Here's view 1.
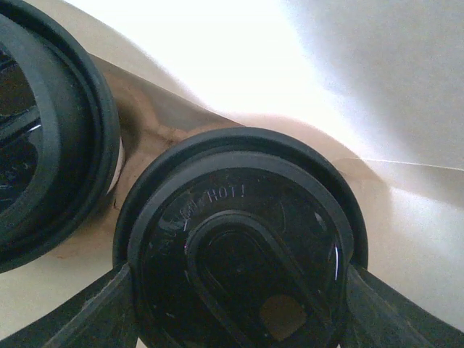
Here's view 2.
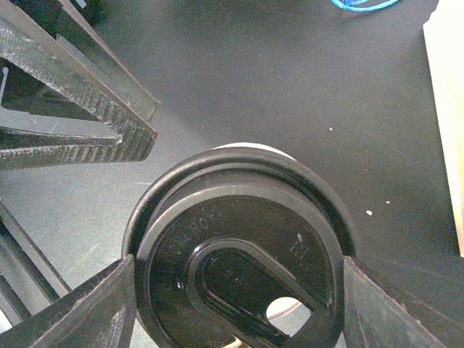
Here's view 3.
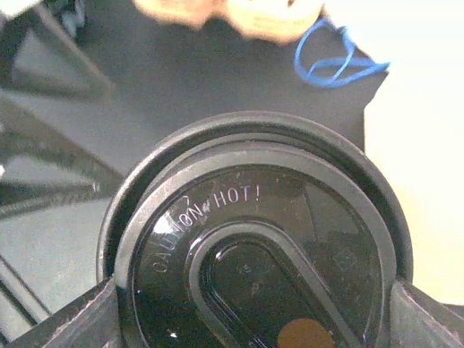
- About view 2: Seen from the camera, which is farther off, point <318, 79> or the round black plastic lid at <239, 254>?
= point <318, 79>
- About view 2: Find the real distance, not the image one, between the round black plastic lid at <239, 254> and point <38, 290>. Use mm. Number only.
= 264
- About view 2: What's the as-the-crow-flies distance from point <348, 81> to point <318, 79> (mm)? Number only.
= 28
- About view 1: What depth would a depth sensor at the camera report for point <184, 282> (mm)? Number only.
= 88
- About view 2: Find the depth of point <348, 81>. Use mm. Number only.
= 265
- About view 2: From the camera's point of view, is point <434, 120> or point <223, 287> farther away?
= point <434, 120>
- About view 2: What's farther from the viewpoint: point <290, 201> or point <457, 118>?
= point <457, 118>
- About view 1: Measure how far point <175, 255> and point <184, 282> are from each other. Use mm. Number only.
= 9
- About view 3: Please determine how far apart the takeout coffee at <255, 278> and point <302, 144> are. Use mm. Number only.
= 39
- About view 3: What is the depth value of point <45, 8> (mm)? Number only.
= 346
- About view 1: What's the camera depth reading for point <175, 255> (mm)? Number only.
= 89
